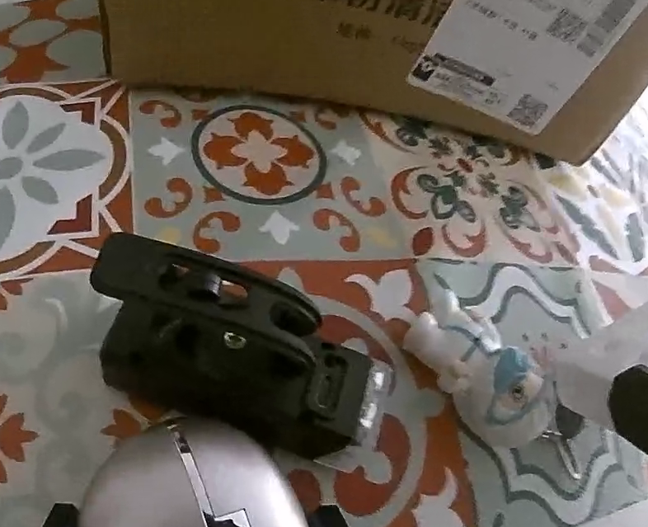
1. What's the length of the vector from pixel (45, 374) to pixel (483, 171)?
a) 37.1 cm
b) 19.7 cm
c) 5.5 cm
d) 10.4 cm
b)
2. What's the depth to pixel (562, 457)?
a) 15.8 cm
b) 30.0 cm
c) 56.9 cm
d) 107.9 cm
a)
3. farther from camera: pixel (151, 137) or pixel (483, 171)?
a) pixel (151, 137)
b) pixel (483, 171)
b)
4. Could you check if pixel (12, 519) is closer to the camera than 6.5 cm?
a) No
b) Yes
a)
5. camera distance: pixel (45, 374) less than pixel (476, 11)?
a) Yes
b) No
a)
